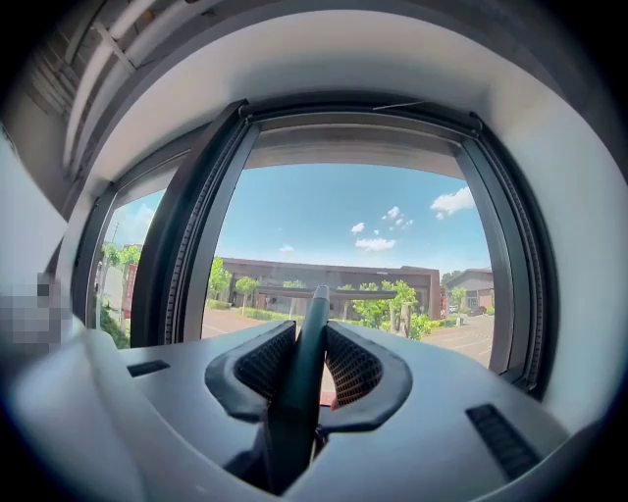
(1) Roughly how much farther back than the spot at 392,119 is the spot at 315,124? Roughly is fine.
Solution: 8 cm.
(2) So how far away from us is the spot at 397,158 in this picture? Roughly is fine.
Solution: 38 cm.
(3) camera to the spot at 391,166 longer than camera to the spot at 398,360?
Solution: Yes.
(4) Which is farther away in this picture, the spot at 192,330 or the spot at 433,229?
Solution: The spot at 433,229.
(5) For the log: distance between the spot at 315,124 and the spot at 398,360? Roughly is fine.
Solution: 58 cm.
